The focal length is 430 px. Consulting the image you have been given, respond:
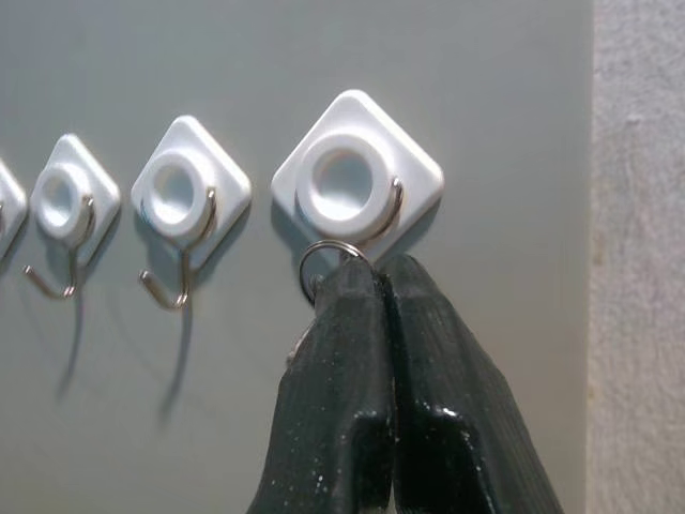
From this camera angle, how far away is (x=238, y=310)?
0.481 ft

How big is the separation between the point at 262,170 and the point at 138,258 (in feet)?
0.21

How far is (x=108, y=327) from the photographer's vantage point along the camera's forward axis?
172 millimetres

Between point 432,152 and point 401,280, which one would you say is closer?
point 401,280

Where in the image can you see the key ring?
[320,257]

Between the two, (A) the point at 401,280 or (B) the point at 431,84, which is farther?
(B) the point at 431,84

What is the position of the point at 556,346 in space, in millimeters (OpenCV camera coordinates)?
(54, 24, 109)

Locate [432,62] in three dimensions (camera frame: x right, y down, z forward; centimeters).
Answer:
(2.4, -5.1, 11.6)

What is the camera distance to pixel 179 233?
14.5 cm

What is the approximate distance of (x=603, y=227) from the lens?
0.10 metres

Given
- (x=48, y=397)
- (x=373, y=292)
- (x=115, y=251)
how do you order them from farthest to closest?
1. (x=48, y=397)
2. (x=115, y=251)
3. (x=373, y=292)

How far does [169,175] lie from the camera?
14.9 cm

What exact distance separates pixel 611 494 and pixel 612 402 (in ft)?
0.08

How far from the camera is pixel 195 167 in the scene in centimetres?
14.1

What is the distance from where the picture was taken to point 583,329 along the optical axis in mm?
107

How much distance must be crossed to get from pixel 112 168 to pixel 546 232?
5.96 inches

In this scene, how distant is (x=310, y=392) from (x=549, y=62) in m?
0.10

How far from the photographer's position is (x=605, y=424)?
0.11 metres
